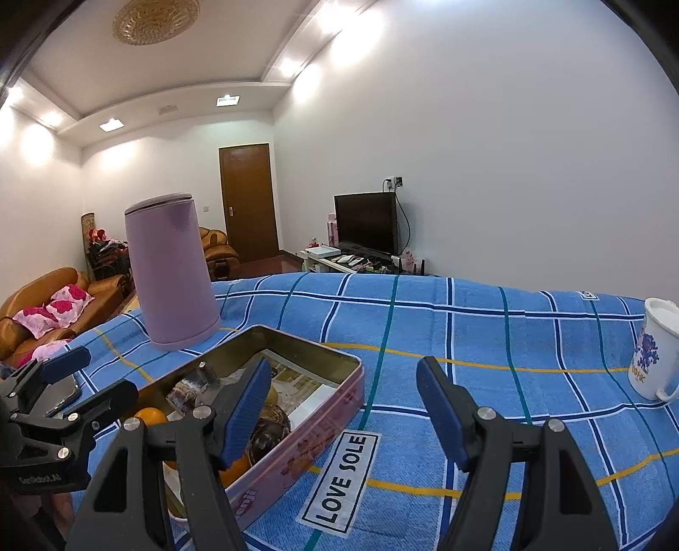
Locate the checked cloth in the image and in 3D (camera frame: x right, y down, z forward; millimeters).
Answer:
[467,322], at (156, 39, 298)

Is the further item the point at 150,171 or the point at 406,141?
the point at 150,171

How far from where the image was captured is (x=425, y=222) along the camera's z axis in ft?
5.28

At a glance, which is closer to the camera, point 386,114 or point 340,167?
point 386,114

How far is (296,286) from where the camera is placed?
1.333 ft

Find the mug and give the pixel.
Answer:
(656, 352)

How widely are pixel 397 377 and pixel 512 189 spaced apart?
1254 mm

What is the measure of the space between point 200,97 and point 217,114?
0.72 metres

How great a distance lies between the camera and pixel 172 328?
329 mm

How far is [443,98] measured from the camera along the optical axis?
3.793 feet

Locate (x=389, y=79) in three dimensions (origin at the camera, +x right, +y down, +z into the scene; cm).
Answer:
(35.3, -158.5, 143.5)

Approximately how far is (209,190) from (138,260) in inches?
162.68

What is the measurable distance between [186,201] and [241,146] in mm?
4331

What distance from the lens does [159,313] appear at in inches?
12.55

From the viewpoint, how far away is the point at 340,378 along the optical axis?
0.829 ft

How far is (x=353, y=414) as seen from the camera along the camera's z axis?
0.698 feet

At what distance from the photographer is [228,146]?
355.0 centimetres

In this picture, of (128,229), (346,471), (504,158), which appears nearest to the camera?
(346,471)

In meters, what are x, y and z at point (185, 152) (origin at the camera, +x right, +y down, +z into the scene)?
(-2.549, -2.273, 3.230)
